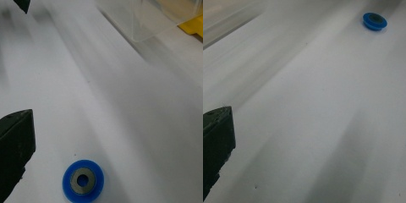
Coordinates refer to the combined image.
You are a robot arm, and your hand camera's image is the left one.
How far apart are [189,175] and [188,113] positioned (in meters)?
0.05

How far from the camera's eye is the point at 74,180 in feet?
0.42

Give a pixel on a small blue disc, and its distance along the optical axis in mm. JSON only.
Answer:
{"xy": [82, 181], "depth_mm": 129}

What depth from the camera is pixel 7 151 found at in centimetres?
6.7

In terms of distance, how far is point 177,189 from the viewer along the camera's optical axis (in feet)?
0.41

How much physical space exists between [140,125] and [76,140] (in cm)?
5.5

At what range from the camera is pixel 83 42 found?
0.22 m

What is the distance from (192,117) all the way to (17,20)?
26.0 centimetres

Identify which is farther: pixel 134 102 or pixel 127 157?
pixel 134 102

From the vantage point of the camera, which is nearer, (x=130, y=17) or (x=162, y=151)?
(x=162, y=151)

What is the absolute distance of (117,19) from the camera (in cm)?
23.7

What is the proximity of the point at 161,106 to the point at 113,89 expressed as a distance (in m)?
0.05

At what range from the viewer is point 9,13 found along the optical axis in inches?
10.83

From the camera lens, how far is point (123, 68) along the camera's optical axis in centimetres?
18.9

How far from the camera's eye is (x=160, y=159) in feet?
0.45

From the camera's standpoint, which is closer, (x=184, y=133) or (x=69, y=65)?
(x=184, y=133)

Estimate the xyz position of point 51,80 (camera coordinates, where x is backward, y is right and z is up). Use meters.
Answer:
(-0.192, -0.052, 0.022)

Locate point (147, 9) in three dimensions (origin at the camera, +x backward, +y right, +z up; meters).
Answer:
(-0.149, 0.038, 0.075)
